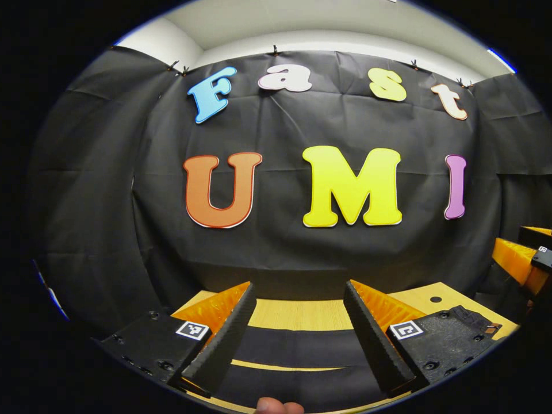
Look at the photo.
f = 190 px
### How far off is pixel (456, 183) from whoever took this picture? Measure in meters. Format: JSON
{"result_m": 0.521}

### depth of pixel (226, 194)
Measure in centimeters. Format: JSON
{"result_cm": 69.1}

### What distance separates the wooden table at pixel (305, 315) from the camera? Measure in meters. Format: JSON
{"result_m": 0.542}

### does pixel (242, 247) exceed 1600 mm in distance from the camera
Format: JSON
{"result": false}

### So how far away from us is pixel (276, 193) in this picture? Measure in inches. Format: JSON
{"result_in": 26.2}

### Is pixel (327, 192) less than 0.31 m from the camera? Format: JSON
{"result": false}

